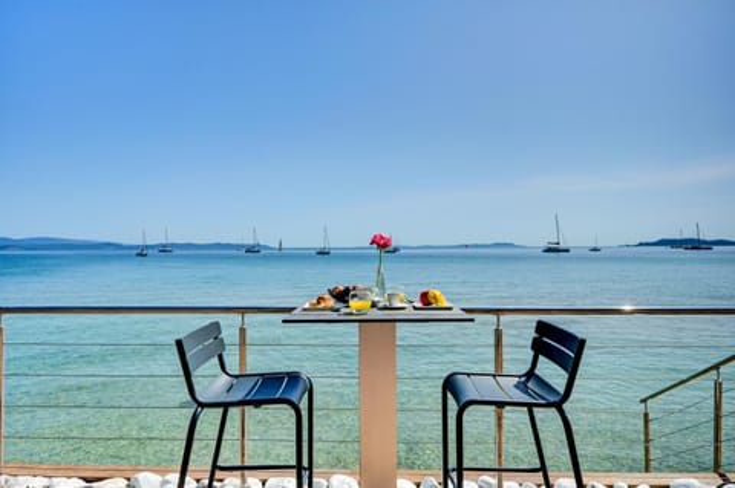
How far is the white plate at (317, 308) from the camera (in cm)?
152.4
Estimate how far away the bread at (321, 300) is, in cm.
159.5
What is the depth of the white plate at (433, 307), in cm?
151.9
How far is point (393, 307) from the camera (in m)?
1.550
